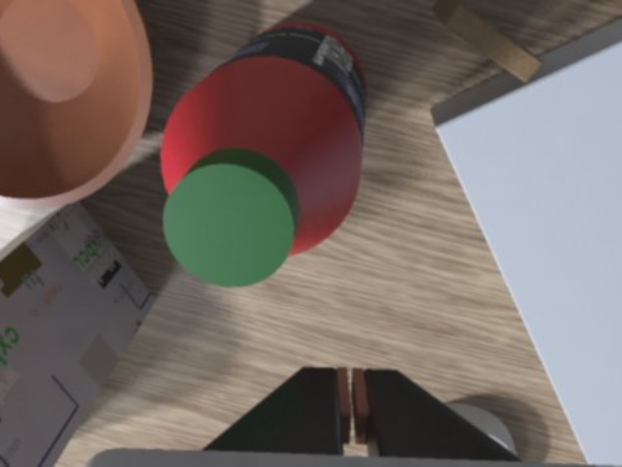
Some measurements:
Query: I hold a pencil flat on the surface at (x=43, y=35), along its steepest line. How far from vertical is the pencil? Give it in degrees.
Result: 90°.
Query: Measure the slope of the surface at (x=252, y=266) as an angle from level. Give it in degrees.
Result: 0°.
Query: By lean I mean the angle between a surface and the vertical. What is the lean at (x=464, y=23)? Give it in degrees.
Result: 90°.
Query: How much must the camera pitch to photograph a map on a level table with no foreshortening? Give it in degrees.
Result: 23°.
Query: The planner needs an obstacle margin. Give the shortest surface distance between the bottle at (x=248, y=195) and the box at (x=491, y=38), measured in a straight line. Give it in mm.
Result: 34mm.
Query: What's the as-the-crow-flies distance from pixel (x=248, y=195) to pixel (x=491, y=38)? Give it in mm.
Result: 113mm.
